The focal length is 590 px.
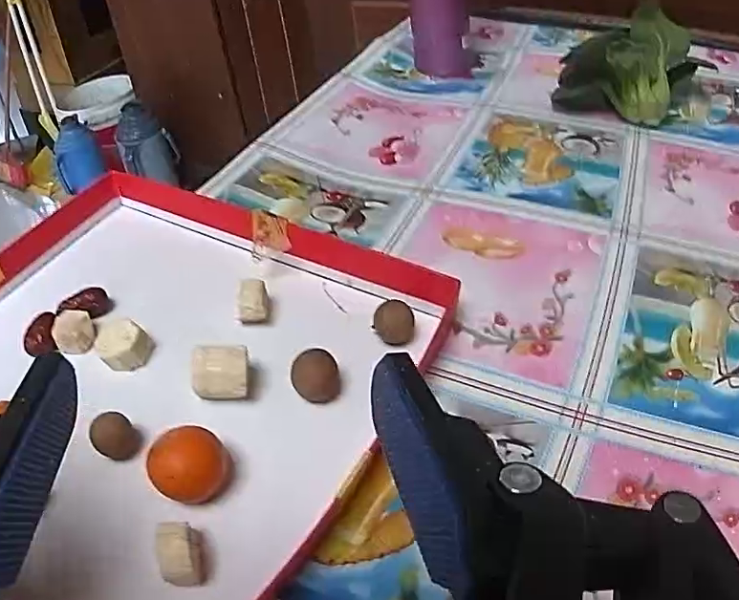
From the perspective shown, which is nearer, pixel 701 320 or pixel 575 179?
pixel 701 320

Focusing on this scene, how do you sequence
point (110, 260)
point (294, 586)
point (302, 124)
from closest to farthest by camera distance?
point (294, 586), point (110, 260), point (302, 124)

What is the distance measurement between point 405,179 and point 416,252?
87 mm

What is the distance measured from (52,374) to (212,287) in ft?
0.80

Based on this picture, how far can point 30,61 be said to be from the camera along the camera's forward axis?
68.18 inches

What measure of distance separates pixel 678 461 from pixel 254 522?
0.636ft

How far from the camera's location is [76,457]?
0.25 meters

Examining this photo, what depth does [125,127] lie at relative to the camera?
5.064ft

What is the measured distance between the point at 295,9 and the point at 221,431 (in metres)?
1.44

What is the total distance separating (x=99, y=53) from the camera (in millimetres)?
1903

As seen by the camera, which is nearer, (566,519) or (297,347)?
(566,519)

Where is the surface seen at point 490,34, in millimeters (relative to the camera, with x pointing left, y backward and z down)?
(-157, -642, -304)

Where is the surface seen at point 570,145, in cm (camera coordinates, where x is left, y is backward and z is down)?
(-16.7, -44.9, -11.7)

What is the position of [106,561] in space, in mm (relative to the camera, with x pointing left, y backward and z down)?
(102, -214, 115)

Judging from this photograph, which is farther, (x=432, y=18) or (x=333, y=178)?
(x=432, y=18)

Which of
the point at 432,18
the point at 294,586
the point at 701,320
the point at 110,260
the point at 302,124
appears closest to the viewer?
the point at 294,586

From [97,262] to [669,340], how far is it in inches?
13.90

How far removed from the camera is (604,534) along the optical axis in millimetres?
79

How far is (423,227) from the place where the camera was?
38.8 cm

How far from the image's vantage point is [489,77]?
55.8 cm

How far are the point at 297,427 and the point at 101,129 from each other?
1.71 meters

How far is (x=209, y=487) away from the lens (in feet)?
0.75

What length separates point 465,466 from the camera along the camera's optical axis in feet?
0.29
